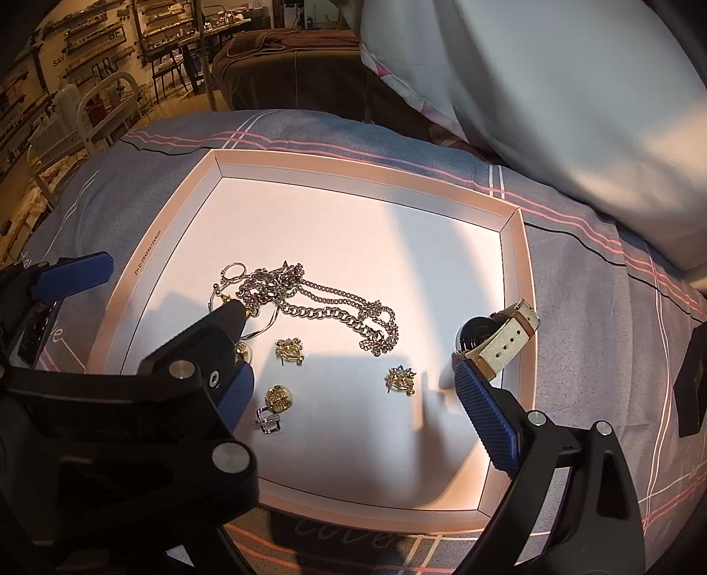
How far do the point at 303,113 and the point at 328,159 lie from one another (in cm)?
16.5

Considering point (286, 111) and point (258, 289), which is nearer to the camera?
point (258, 289)

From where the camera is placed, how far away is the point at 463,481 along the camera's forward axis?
0.447ft

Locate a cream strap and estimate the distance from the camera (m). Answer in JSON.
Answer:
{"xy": [499, 339], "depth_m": 0.126}

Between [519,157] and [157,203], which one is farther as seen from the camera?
[519,157]

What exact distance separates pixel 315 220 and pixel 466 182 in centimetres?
16.1

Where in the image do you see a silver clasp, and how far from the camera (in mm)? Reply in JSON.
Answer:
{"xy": [267, 423], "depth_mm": 151}

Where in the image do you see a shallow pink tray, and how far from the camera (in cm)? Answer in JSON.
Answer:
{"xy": [515, 248], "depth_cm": 19.8}

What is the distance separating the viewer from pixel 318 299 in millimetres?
191

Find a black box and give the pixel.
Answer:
[692, 376]

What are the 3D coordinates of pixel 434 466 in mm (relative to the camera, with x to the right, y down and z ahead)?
(53, 117, 142)

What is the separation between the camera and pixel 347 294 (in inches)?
7.61

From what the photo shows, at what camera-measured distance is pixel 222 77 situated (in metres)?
0.749

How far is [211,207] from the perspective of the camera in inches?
9.08

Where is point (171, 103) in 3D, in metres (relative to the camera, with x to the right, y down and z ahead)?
(-2.127, -2.137, 2.113)

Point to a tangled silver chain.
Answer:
(327, 305)

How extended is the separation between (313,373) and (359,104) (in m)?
0.964

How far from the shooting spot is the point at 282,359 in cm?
17.0

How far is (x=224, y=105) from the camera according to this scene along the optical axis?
2.959 ft

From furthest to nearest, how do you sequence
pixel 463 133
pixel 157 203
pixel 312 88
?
pixel 312 88, pixel 463 133, pixel 157 203

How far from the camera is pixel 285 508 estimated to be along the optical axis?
0.103 m

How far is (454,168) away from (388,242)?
0.426 ft
